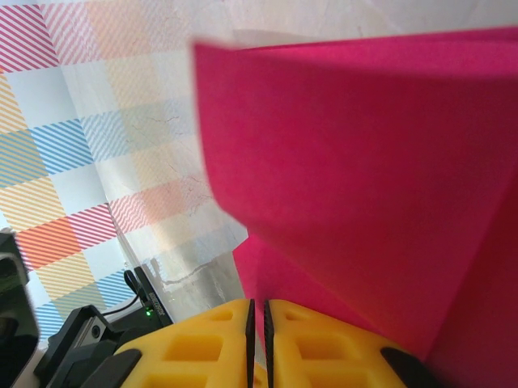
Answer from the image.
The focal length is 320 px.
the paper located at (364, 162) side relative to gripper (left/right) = right
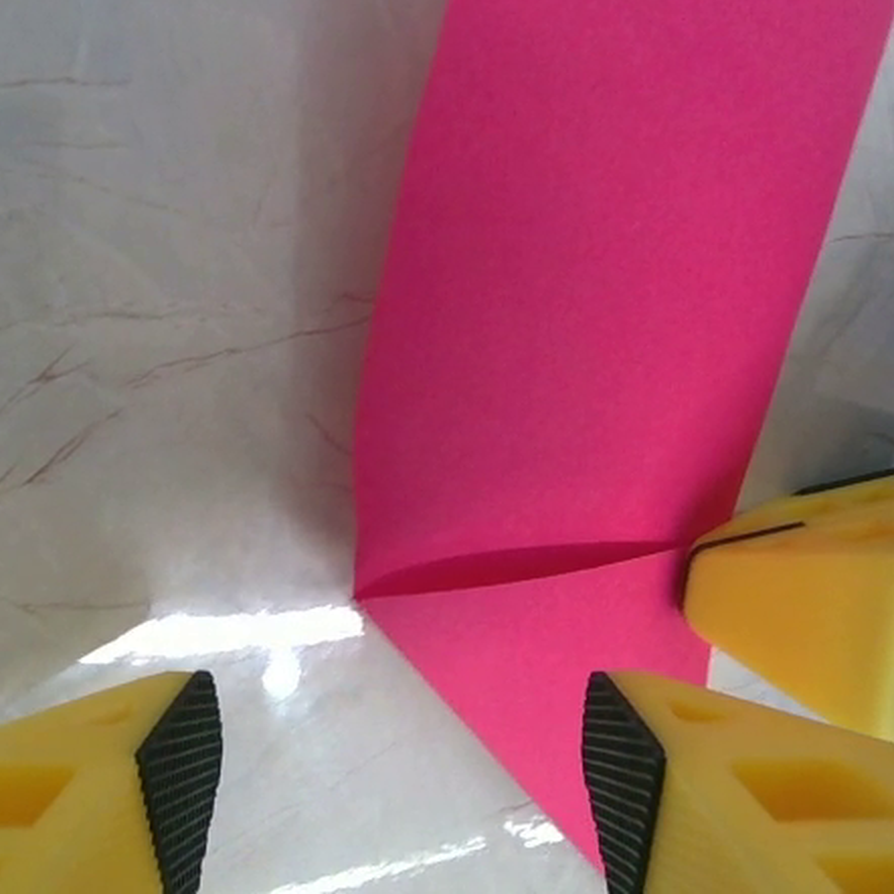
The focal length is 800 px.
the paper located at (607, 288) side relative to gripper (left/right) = right
